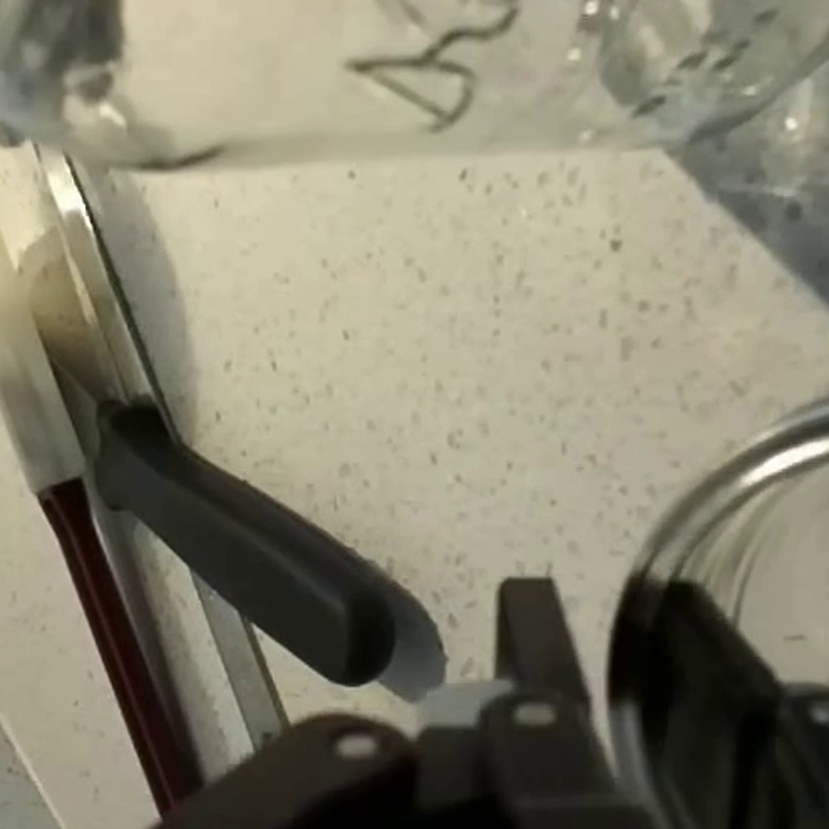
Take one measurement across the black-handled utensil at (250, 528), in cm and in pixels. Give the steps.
True size ≈ 2.9 cm
Opposite edges: (210, 583), (272, 499)
Size in the image = √((272 − 210)² + (583 − 499)²) = 104 px
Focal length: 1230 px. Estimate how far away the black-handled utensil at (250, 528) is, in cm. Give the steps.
Distance = focal length × true size / size in the image = 1230 × 2.9 / 104 = 34.3 cm
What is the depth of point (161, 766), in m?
0.419
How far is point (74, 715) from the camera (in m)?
0.482
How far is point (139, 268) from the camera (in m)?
0.369
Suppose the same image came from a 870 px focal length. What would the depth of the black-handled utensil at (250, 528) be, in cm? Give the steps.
Distance = focal length × true size / size in the image = 870 × 2.9 / 104 = 24.3 cm
